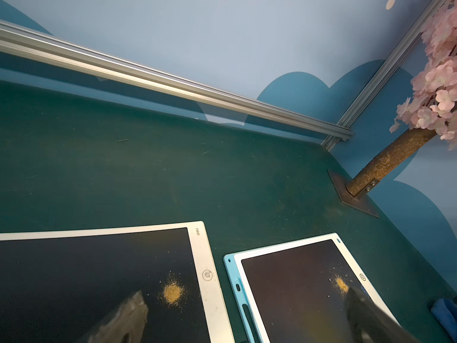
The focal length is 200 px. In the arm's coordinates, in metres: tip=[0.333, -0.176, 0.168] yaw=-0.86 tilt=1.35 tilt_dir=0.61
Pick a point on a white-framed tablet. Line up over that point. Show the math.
White-framed tablet: pixel (54, 280)
Spot straight below the gripper: below the picture
Error right in the picture ≈ -0.123 m
Error up in the picture ≈ 0.044 m
Picture right, in the arm's axes = (cos(yaw), sin(yaw)) = (cos(-0.86), sin(-0.86)) = (0.652, -0.758)
Picture up, in the arm's axes = (-sin(yaw), cos(yaw)) = (0.758, 0.652)
Move = error right × picture right + error up × picture up = -0.123 × (0.652, -0.758) + 0.044 × (0.758, 0.652) = (-0.047, 0.122) m
Target = tip + move = (0.333, -0.176) + (-0.047, 0.122) = (0.286, -0.054) m
Length of the move = √((-0.047)² + 0.122²) = 0.131 m
Lined up already (within 0.02 m)? 0.131 ≥ 0.02, so no
